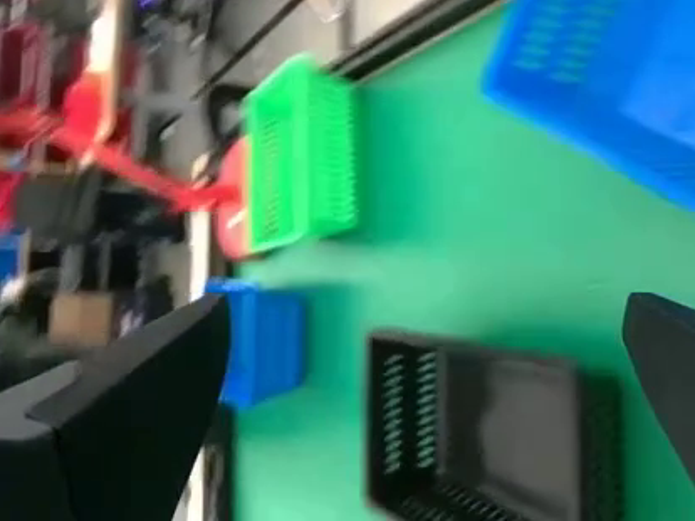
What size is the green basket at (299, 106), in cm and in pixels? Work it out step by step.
Actual size: about 15.3 cm
Edge pixels: (297, 56), (303, 237)
Size in pixels = sqrt((303 - 297)^2 + (237 - 56)^2) = 181 px
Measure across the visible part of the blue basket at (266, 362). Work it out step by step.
Actual size: about 10.6 cm
Edge pixels: (253, 284), (269, 397)
Size in pixels = sqrt((269 - 253)^2 + (397 - 284)^2) = 114 px
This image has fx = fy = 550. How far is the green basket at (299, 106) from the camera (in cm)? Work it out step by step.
Distance = focal length * actual size / size in pixels = 550 * 15.3 / 181 = 46.5 cm
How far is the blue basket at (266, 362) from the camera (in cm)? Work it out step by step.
Distance = focal length * actual size / size in pixels = 550 * 10.6 / 114 = 51.1 cm
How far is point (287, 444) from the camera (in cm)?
55.6
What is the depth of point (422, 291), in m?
0.40
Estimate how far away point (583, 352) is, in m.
0.29
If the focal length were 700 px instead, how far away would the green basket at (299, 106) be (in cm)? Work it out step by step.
Distance = focal length * actual size / size in pixels = 700 * 15.3 / 181 = 59.2 cm
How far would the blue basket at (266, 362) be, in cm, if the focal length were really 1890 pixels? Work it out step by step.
Distance = focal length * actual size / size in pixels = 1890 * 10.6 / 114 = 175.7 cm
